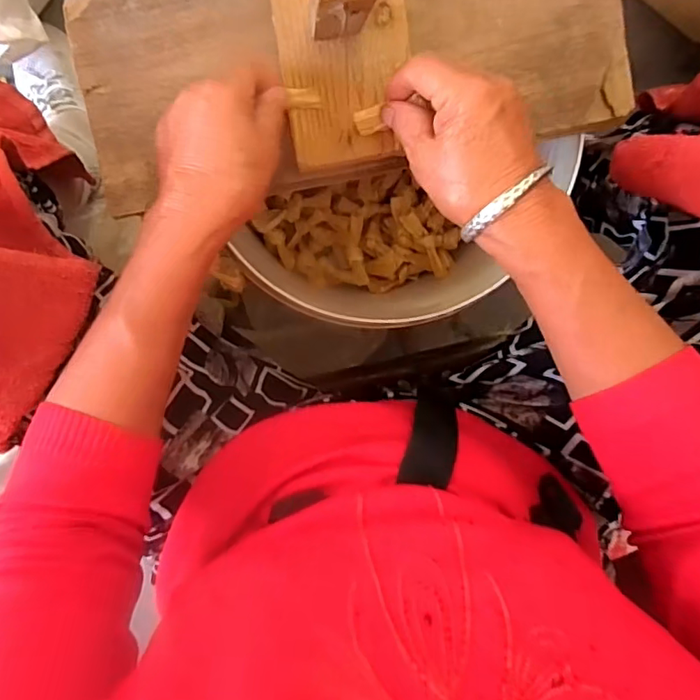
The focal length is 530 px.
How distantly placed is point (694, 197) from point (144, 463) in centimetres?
37.8

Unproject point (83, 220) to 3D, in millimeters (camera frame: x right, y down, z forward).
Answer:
(-281, -138, 524)

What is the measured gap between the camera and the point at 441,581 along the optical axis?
26.6 cm

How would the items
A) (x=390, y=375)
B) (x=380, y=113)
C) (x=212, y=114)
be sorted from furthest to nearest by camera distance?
(x=390, y=375)
(x=380, y=113)
(x=212, y=114)

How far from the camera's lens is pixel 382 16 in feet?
1.092

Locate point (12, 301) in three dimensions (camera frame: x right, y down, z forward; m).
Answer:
(-0.190, -0.028, 0.283)

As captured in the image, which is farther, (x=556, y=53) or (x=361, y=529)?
(x=556, y=53)

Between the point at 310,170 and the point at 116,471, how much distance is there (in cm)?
22.9

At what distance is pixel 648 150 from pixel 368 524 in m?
0.299

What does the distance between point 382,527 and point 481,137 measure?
21.6 cm

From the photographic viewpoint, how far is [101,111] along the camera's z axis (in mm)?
350

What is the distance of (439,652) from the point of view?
0.783ft

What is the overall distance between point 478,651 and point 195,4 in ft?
1.357

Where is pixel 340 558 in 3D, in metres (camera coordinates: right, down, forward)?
(-0.006, 0.101, 0.280)

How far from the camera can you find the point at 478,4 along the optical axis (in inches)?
13.74

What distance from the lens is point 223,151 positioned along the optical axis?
28.3 centimetres

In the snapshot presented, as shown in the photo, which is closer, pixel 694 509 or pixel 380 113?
pixel 694 509

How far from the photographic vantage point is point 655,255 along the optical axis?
0.396 m

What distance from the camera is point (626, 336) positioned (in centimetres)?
29.3

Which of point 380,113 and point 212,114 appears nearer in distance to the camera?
point 212,114

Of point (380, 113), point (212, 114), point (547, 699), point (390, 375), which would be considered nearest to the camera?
point (547, 699)

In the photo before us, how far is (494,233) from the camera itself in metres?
0.297

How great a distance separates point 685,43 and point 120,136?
721 mm
